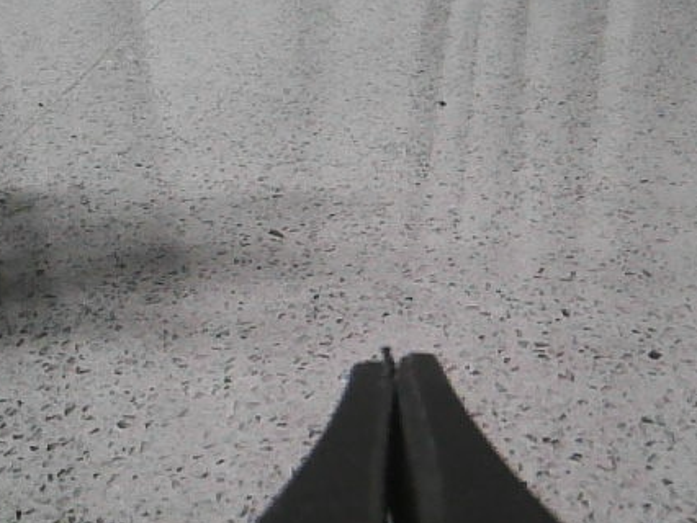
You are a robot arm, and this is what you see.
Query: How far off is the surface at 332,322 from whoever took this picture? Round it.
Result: It's 23 cm away.
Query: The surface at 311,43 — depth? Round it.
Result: 43 cm, roughly.
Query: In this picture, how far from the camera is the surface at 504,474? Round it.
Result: That's 8 cm.
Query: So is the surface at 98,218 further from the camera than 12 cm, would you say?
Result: yep
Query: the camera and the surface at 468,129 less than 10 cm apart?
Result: nope
